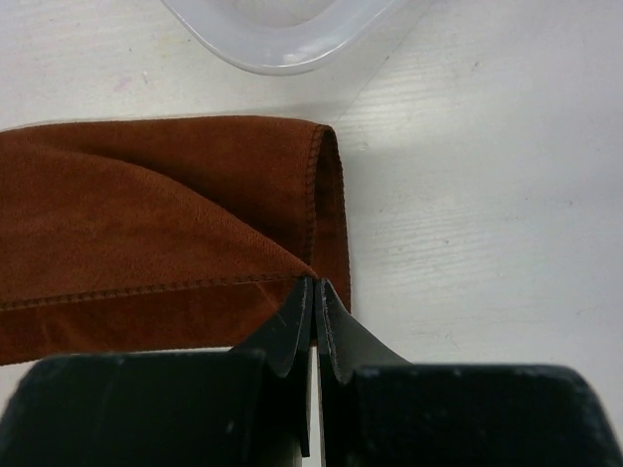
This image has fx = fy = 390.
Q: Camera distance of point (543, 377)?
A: Approx. 0.032 meters
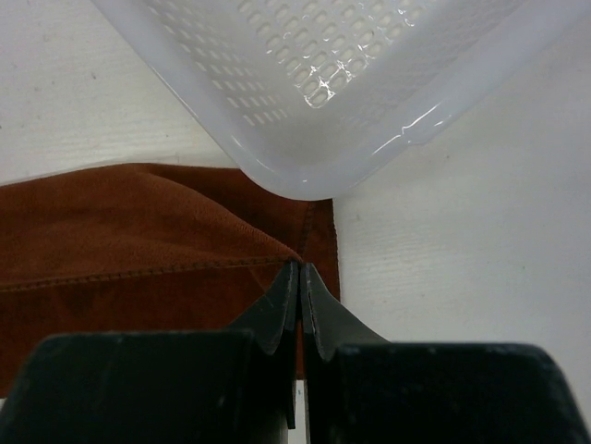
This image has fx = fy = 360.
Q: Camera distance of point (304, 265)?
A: Approx. 0.141 meters
